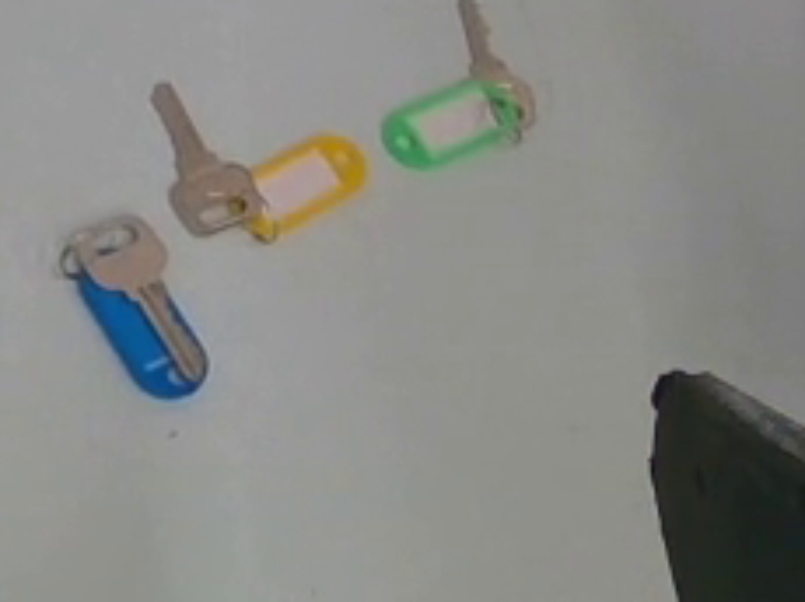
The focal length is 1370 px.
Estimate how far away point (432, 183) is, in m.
0.431
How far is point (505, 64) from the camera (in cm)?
46.1
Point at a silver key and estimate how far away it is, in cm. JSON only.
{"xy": [218, 197], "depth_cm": 40.6}
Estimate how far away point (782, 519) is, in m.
0.114
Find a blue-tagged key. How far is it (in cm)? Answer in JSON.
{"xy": [117, 260], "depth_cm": 38.7}
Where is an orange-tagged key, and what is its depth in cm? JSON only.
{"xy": [316, 173], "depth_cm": 42.0}
